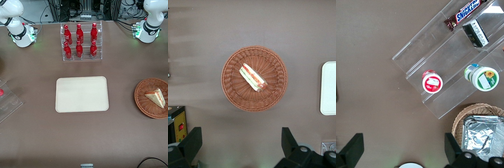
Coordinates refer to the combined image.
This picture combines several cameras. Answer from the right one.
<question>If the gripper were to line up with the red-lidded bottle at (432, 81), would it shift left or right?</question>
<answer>Right</answer>
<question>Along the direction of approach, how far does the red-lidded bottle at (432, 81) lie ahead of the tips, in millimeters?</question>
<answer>226 mm</answer>
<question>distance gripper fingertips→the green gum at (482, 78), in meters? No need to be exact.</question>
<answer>0.23 m</answer>
